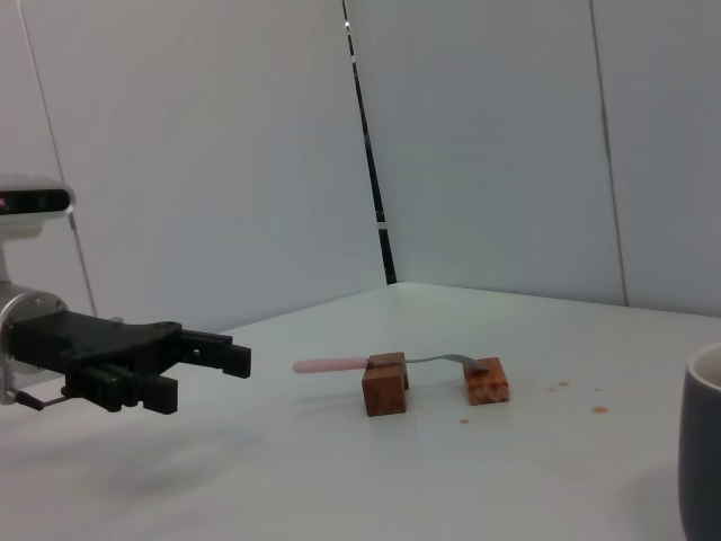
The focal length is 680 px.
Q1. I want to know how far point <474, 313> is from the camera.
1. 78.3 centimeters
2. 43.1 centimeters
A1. 1

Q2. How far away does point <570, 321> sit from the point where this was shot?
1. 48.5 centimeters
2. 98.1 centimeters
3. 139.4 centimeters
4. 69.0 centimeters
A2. 4

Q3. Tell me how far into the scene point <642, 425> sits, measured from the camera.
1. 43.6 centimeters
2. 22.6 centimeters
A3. 1

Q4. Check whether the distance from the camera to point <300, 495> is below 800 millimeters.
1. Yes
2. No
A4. 1

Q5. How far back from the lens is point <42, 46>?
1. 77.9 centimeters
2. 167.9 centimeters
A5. 1

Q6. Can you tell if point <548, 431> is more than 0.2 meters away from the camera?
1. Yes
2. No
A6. 1

